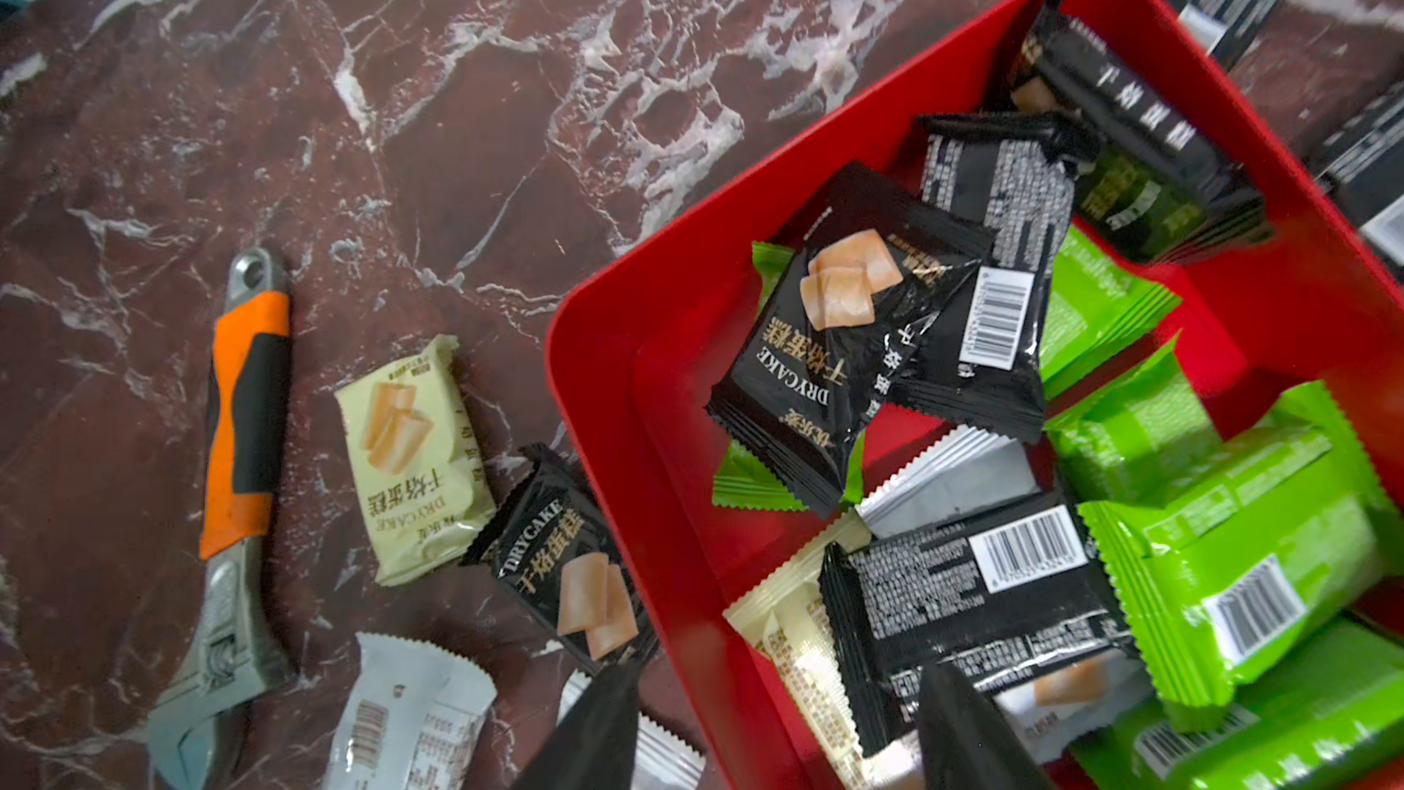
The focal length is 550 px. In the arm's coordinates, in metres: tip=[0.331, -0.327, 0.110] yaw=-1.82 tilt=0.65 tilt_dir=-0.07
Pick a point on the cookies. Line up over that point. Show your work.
Cookies: pixel (876, 330)
Spot straight below the gripper: (809, 589)
Error right in the image ≈ 0.023 m
Error up in the image ≈ 0.073 m
Image right, in the arm's axes = (cos(yaw), sin(yaw)) = (cos(-1.82), sin(-1.82)) = (-0.247, -0.969)
Image up, in the arm's axes = (-sin(yaw), cos(yaw)) = (0.969, -0.247)
Move = error right × image right + error up × image up = 0.023 × (-0.247, -0.969) + 0.073 × (0.969, -0.247) = (0.065, -0.040) m
New position = tip + move = (0.331, -0.327) + (0.065, -0.040) = (0.396, -0.367) m
Length of the move = √(0.065² + (-0.040)²) = 0.076 m
Lined up to begin with (within 0.02 m)? 0.076 ≥ 0.02, so no
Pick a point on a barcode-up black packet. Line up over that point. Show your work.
Barcode-up black packet: pixel (966, 574)
Spot straight below the gripper: (809, 589)
Error right in the image ≈ 0.046 m
Error up in the image ≈ 0.007 m
Image right, in the arm's axes = (cos(yaw), sin(yaw)) = (cos(-1.82), sin(-1.82)) = (-0.247, -0.969)
Image up, in the arm's axes = (-sin(yaw), cos(yaw)) = (0.969, -0.247)
Move = error right × image right + error up × image up = 0.046 × (-0.247, -0.969) + 0.007 × (0.969, -0.247) = (-0.005, -0.046) m
New position = tip + move = (0.331, -0.327) + (-0.005, -0.046) = (0.326, -0.373) m
Length of the move = √((-0.005)² + (-0.046)²) = 0.046 m
Lined up to begin with (within 0.02 m)? 0.046 ≥ 0.02, so no
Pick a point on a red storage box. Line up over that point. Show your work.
Red storage box: pixel (605, 415)
Spot straight below the gripper: (809, 589)
Error right in the image ≈ -0.063 m
Error up in the image ≈ 0.052 m
Image right, in the arm's axes = (cos(yaw), sin(yaw)) = (cos(-1.82), sin(-1.82)) = (-0.247, -0.969)
Image up, in the arm's axes = (-sin(yaw), cos(yaw)) = (0.969, -0.247)
Move = error right × image right + error up × image up = -0.063 × (-0.247, -0.969) + 0.052 × (0.969, -0.247) = (0.066, 0.048) m
New position = tip + move = (0.331, -0.327) + (0.066, 0.048) = (0.397, -0.279) m
Length of the move = √(0.066² + 0.048²) = 0.082 m
Lined up to begin with (within 0.02 m)? 0.082 ≥ 0.02, so no
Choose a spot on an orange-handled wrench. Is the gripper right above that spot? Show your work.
Orange-handled wrench: pixel (237, 499)
Spot straight below the gripper: (809, 589)
Error right in the image ≈ -0.229 m
Error up in the image ≈ 0.026 m
Image right, in the arm's axes = (cos(yaw), sin(yaw)) = (cos(-1.82), sin(-1.82)) = (-0.247, -0.969)
Image up, in the arm's axes = (-sin(yaw), cos(yaw)) = (0.969, -0.247)
Move = error right × image right + error up × image up = -0.229 × (-0.247, -0.969) + 0.026 × (0.969, -0.247) = (0.082, 0.215) m
New position = tip + move = (0.331, -0.327) + (0.082, 0.215) = (0.413, -0.112) m
Length of the move = √(0.082² + 0.215²) = 0.230 m
Lined up (within 0.02 m)? 0.230 ≥ 0.02, so no
